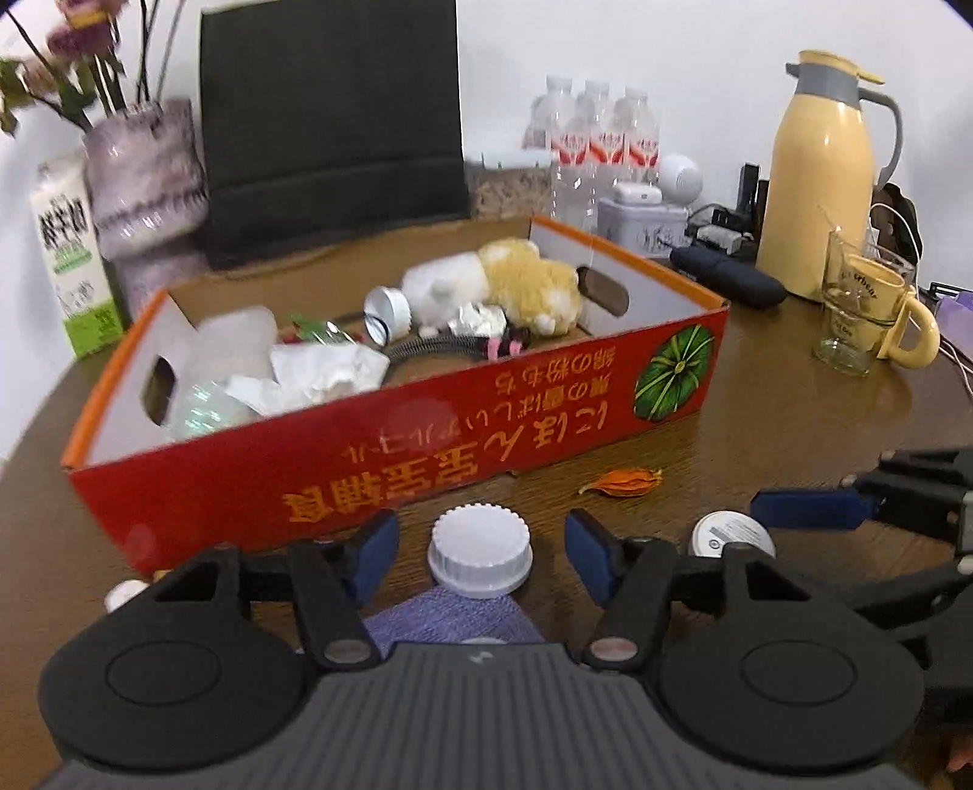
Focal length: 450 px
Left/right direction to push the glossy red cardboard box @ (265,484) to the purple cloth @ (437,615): right.
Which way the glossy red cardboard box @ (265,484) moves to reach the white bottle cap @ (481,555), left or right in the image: right.
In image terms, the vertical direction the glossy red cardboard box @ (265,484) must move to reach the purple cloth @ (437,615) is down.
